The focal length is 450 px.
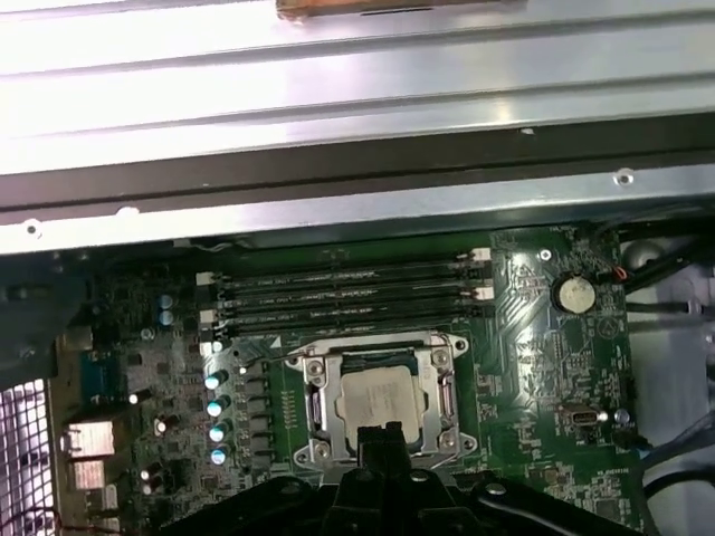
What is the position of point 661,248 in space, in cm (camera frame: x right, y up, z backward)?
(18.5, 1.5, -26.4)

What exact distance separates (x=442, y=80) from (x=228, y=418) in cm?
24.0

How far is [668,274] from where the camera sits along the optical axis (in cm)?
25.7

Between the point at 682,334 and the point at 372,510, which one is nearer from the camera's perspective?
the point at 372,510

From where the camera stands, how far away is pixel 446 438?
241mm

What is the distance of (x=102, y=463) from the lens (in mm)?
222

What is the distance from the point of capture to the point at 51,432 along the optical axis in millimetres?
215

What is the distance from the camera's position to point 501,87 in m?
0.277

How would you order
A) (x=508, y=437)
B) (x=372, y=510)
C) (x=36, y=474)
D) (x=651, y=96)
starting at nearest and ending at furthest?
(x=372, y=510) → (x=36, y=474) → (x=508, y=437) → (x=651, y=96)

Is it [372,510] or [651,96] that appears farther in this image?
[651,96]

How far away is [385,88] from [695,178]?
0.208 meters

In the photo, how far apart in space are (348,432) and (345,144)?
0.595 feet

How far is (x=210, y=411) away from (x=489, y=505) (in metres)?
0.179

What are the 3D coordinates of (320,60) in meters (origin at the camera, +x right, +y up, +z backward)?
(-0.022, 0.133, -0.276)

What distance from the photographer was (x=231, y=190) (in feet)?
0.332

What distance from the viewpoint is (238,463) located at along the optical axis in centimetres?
24.9

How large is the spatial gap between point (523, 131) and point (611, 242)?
18.4cm

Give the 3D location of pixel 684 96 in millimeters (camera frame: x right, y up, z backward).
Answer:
(207, 111, -276)

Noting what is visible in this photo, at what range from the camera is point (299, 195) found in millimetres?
101

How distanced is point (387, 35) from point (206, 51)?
0.114 metres

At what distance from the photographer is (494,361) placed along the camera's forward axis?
0.249 m

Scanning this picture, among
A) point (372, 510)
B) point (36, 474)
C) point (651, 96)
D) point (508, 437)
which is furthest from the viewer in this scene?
point (651, 96)

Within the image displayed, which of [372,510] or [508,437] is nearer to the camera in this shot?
[372,510]
